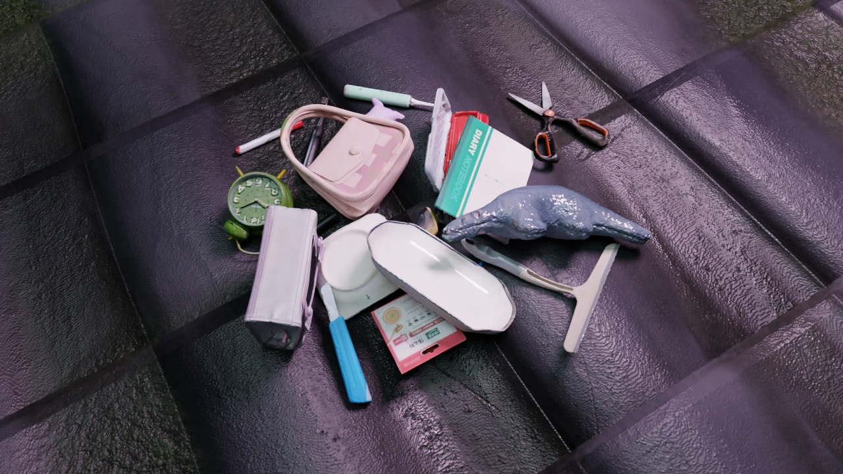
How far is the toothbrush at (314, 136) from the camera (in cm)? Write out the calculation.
Opposite edges: (327, 97), (308, 166)
Real size across the view ≈ 14.5 cm
Size in pixels = √((327 − 308)² + (166 − 97)²) = 72 px
Focal length ≈ 600 px
Depth = focal length × real size ÷ size in pixels = 600 × 14.5 ÷ 72 = 120.8 cm
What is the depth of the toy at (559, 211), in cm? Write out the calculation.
Opposite edges: (442, 230), (651, 232)
Real size across the view ≈ 35.0 cm
Size in pixels = √((651 − 442)² + (232 − 230)²) = 209 px
Depth = focal length × real size ÷ size in pixels = 600 × 35.0 ÷ 209 = 100.5 cm
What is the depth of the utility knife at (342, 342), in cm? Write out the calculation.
Opposite edges: (322, 284), (362, 403)
Real size across the view ≈ 20.0 cm
Size in pixels = √((362 − 322)² + (403 − 284)²) = 126 px
Depth = focal length × real size ÷ size in pixels = 600 × 20.0 ÷ 126 = 95.2 cm
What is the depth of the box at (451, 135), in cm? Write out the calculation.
Opposite edges: (486, 116), (433, 190)
Real size across the view ≈ 17.0 cm
Size in pixels = √((486 − 433)² + (190 − 116)²) = 91 px
Depth = focal length × real size ÷ size in pixels = 600 × 17.0 ÷ 91 = 112.1 cm
